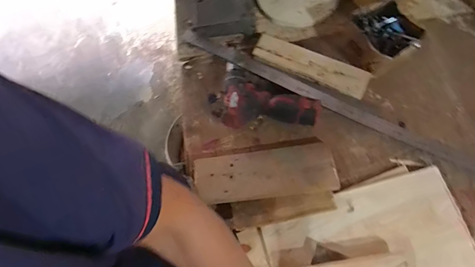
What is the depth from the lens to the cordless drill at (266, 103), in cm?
65.8
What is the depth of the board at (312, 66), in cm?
67.2
